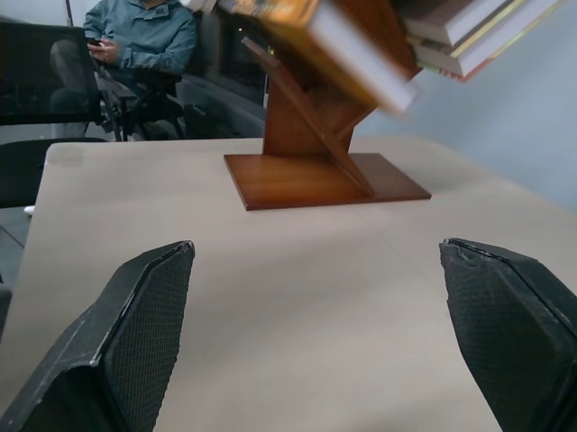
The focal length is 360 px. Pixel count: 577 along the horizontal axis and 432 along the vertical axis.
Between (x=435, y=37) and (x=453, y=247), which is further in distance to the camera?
(x=435, y=37)

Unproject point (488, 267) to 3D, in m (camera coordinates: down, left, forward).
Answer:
(0.012, -0.045, 0.078)

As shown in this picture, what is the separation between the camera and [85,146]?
22.91 inches

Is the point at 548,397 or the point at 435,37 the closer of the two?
the point at 548,397

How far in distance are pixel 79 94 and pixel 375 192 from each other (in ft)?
4.074

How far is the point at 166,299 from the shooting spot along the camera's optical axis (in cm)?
8.1

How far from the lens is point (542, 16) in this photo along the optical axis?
359 mm

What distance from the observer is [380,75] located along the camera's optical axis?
33.0cm

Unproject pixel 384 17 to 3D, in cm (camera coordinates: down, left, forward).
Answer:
(-23.1, -11.8, 41.0)

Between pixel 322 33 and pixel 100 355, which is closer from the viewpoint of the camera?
pixel 100 355

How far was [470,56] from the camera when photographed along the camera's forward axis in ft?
1.190

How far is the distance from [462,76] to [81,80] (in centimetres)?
133.0

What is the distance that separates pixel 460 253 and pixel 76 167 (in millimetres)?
557

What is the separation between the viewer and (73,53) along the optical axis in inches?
48.53

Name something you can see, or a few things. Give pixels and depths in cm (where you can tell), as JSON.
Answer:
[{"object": "seated person", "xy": [145, 31]}, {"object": "stacked books", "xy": [469, 37], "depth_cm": 35.8}]

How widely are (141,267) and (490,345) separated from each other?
78 millimetres

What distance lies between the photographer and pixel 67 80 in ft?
4.128

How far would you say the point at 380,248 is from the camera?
1.352 feet
